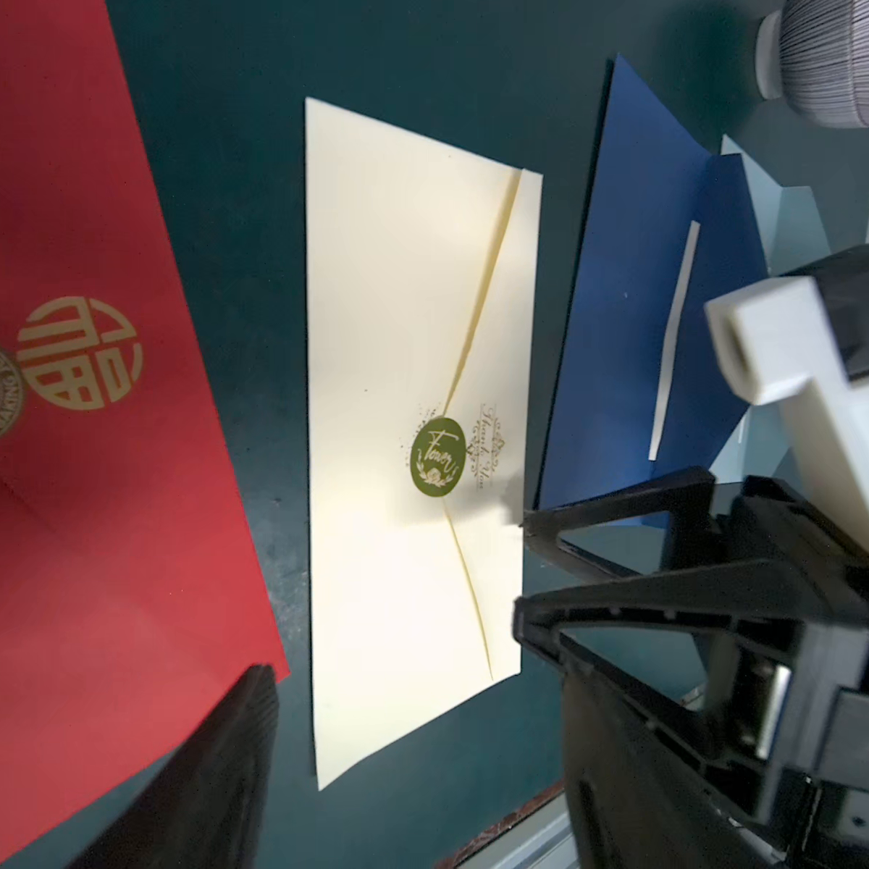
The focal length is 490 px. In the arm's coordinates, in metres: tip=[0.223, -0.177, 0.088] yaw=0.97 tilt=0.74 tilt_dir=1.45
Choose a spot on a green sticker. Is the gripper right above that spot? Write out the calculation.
Green sticker: pixel (439, 457)
Going straight down, the gripper lands at: (266, 556)
Error right in the image ~ 0.072 m
Error up in the image ~ 0.020 m
Image right, in the arm's axes = (cos(yaw), sin(yaw)) = (cos(0.97), sin(0.97)) = (0.565, 0.825)
Image up, in the arm's axes = (-sin(yaw), cos(yaw)) = (-0.825, 0.565)
Move = error right * image right + error up * image up = 0.072 * (0.565, 0.825) + 0.020 * (-0.825, 0.565) = (0.024, 0.071) m
New position = tip + move = (0.223, -0.177) + (0.024, 0.071) = (0.247, -0.106) m
Length of the move = sqrt(0.024**2 + 0.071**2) = 0.075 m
Lined up (within 0.02 m)? 0.075 >= 0.02, so no
